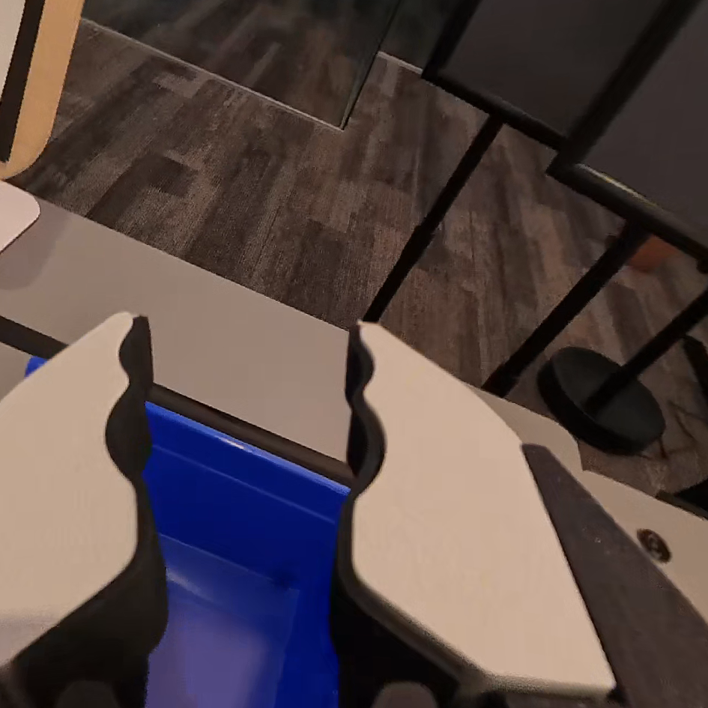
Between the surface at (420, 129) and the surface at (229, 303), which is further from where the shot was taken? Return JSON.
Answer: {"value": "surface at (420, 129)"}
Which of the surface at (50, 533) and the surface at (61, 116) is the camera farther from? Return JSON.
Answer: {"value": "surface at (61, 116)"}
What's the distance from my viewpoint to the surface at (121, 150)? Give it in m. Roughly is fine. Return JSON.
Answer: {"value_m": 1.9}
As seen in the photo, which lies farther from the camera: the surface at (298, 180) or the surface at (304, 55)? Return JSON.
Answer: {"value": "surface at (304, 55)"}
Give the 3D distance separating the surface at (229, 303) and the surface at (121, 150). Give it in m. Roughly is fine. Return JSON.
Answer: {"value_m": 1.7}
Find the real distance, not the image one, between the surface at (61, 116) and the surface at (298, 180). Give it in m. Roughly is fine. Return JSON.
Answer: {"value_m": 0.9}
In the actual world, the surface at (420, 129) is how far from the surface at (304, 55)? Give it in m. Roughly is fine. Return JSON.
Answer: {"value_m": 0.8}
